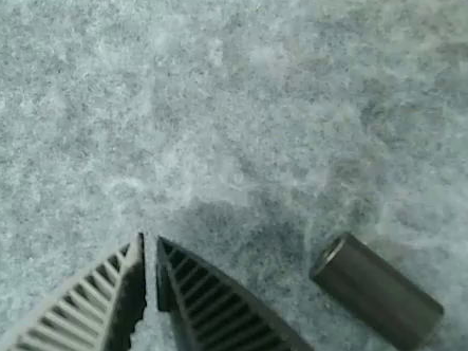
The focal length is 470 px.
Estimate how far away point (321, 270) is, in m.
0.128
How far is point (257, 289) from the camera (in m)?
0.137
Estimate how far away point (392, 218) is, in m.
0.138
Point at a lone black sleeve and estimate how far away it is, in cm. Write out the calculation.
Location: (375, 291)
Edge pixels: (358, 318), (395, 269)
Size in pixels = √((395 - 358)² + (318 - 269)²) = 61 px
Physical size ≈ 1.6 cm
Depth = focal length · physical size / size in pixels = 470 · 1.6 / 61 = 12.3 cm
